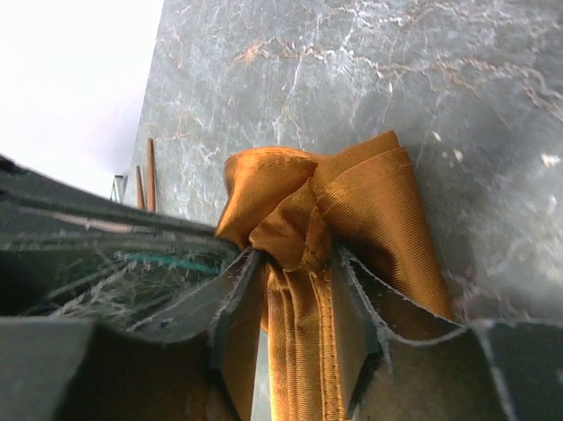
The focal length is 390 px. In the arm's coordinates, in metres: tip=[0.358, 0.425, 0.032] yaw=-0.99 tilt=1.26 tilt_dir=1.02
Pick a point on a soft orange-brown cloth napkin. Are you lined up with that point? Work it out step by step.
Soft orange-brown cloth napkin: at (307, 197)
Where the gripper would land if it went straight down: (297, 251)
Offset right in the picture ≈ 0.017 m
Offset up in the picture ≈ 0.017 m
Picture right, in the arm's axes = (cos(yaw), sin(yaw)) = (cos(-0.99), sin(-0.99)) = (0.549, -0.836)
Picture up, in the arm's axes = (-sin(yaw), cos(yaw)) = (0.836, 0.549)
Move = offset right * picture right + offset up * picture up = 0.017 * (0.549, -0.836) + 0.017 * (0.836, 0.549) = (0.024, -0.005) m
Target = tip + move = (0.358, 0.425) + (0.024, -0.005) = (0.382, 0.420) m
Length of the move = sqrt(0.024^2 + (-0.005)^2) = 0.025 m
Lined up (within 0.02 m)? 0.025 >= 0.02, so no
